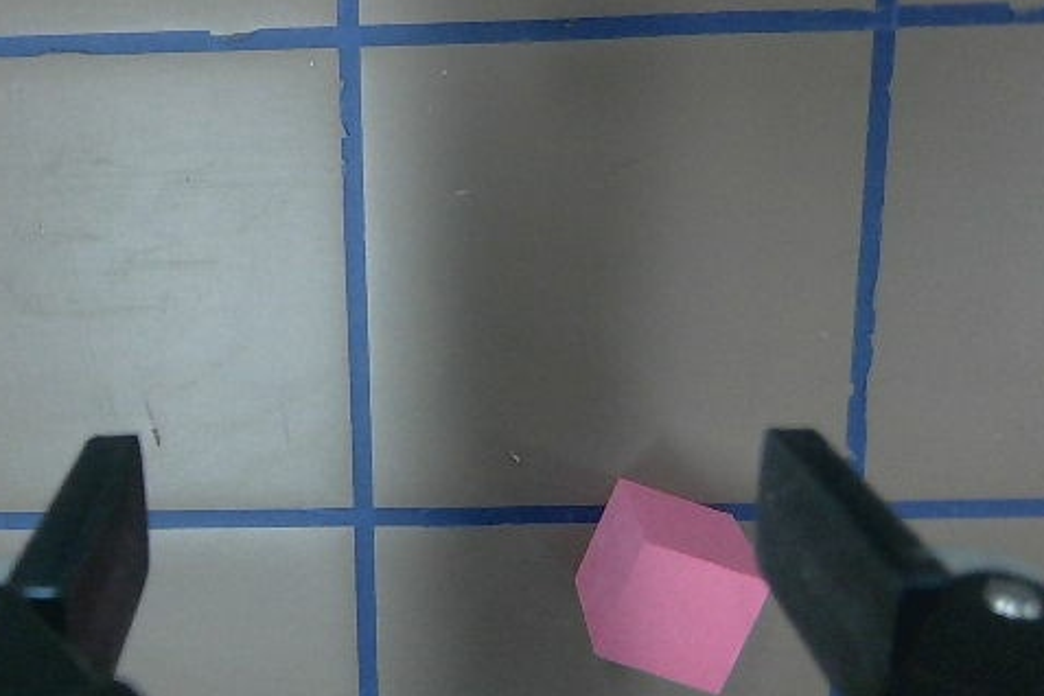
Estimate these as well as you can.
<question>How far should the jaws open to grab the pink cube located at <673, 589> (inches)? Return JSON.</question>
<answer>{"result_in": 3.2}</answer>
